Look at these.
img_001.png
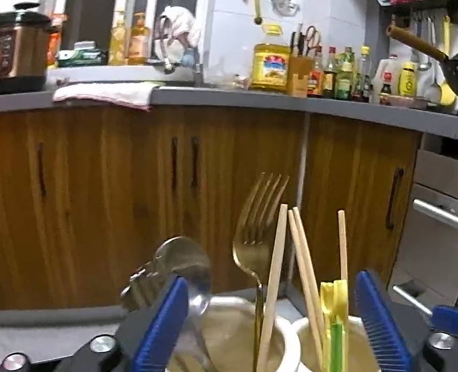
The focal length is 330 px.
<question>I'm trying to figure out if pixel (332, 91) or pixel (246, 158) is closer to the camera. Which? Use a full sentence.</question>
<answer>Comparing pixel (332, 91) with pixel (246, 158), the nearer to the camera is pixel (246, 158).</answer>
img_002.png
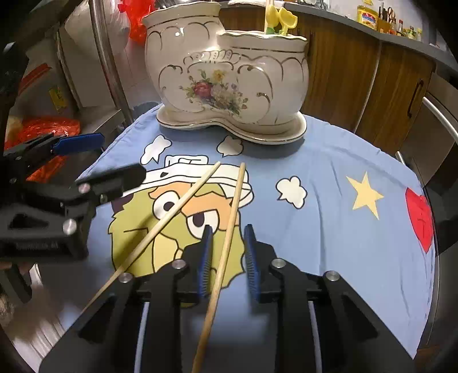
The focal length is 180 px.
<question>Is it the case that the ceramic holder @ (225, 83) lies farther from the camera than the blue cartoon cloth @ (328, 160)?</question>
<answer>Nope.</answer>
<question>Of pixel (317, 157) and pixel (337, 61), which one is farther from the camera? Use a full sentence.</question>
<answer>Between pixel (337, 61) and pixel (317, 157), the one lying at greater depth is pixel (337, 61).</answer>
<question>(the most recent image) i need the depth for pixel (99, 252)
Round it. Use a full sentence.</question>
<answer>The camera sees pixel (99, 252) at a depth of 0.12 m.</answer>
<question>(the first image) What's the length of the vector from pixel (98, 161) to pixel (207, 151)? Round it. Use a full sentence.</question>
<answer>The actual distance between pixel (98, 161) and pixel (207, 151) is close to 0.33 m.</answer>
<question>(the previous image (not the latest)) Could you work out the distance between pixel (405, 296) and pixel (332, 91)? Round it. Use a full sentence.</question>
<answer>Going straight from pixel (405, 296) to pixel (332, 91) covers 0.91 m.</answer>
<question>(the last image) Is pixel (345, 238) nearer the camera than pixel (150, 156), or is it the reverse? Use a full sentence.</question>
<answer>Of pixel (345, 238) and pixel (150, 156), the shallower in depth is pixel (345, 238).</answer>
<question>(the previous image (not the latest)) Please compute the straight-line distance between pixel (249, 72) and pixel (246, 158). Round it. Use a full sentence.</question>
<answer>distance from pixel (249, 72) to pixel (246, 158) is roughly 0.60 m</answer>
